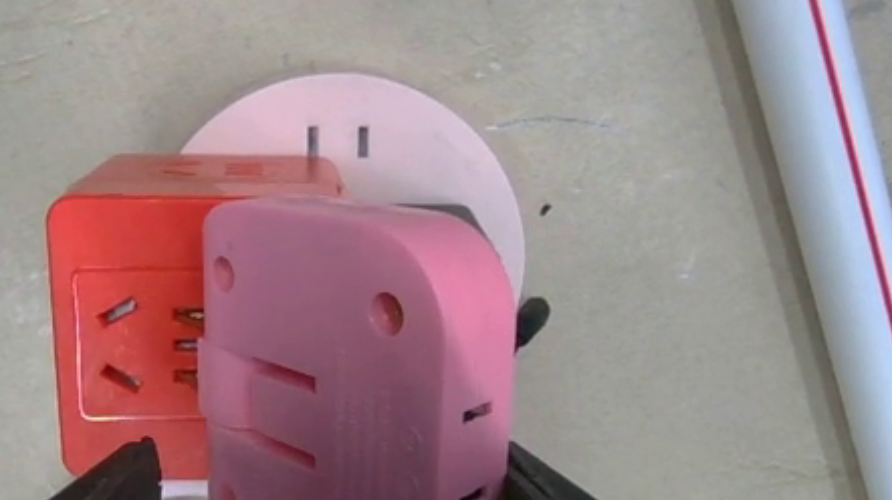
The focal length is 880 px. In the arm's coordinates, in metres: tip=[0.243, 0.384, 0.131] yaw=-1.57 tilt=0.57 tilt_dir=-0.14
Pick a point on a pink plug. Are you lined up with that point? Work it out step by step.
Pink plug: pixel (356, 351)
Going straight down, the gripper lands at: (322, 447)
Offset right in the picture ≈ 0.003 m
Offset up in the picture ≈ 0.023 m
Picture right, in the arm's axes = (cos(yaw), sin(yaw)) = (cos(-1.57), sin(-1.57)) = (0.001, -1.000)
Picture up, in the arm's axes = (-sin(yaw), cos(yaw)) = (1.000, 0.001)
Move = offset right * picture right + offset up * picture up = 0.003 * (0.001, -1.000) + 0.023 * (1.000, 0.001) = (0.023, -0.003) m
Target = tip + move = (0.243, 0.384) + (0.023, -0.003) = (0.266, 0.381) m
Distance to move = sqrt(0.023^2 + (-0.003)^2) = 0.023 m
Lined up (within 0.02 m)? 0.023 >= 0.02, so no
